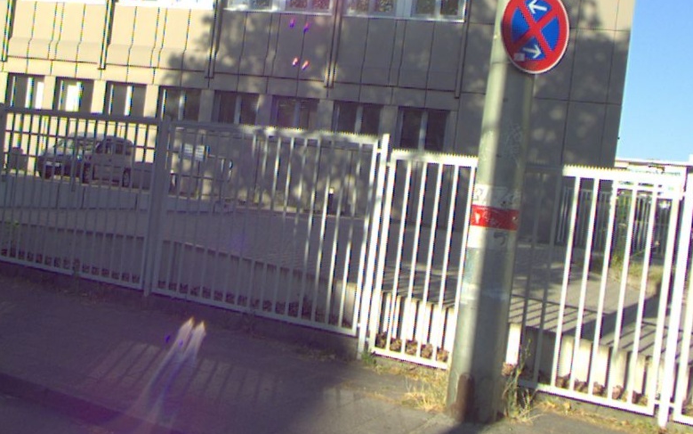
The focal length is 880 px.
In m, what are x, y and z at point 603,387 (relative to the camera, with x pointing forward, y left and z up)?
(7.81, -2.14, -1.38)

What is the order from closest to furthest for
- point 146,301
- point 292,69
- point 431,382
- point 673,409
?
point 673,409, point 431,382, point 146,301, point 292,69

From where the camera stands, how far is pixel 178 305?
29.5ft

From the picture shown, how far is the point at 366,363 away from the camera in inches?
317

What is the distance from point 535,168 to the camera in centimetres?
754

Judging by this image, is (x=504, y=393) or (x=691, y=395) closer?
(x=504, y=393)

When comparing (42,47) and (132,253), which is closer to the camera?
(132,253)

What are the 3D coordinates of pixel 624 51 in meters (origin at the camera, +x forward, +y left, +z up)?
(29.87, -8.89, 5.19)

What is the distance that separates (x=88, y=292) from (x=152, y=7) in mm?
26262

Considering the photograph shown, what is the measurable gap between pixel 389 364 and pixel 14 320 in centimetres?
350

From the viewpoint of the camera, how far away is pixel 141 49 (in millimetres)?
33790

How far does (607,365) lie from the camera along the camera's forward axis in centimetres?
783

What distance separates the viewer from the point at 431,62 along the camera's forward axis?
1235 inches

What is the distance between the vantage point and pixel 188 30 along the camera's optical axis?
33.4m

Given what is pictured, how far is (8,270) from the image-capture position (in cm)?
999

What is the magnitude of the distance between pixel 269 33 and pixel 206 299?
2475cm

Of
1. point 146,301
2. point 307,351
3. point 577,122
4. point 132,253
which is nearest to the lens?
point 307,351

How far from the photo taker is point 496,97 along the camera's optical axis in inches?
1212

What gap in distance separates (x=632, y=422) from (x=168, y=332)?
410cm

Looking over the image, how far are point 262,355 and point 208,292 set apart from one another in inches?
65.1

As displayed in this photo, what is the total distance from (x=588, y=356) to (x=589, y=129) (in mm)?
23247

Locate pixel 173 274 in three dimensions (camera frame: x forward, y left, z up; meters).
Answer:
(9.62, 1.94, -0.62)

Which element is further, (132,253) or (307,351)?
(132,253)
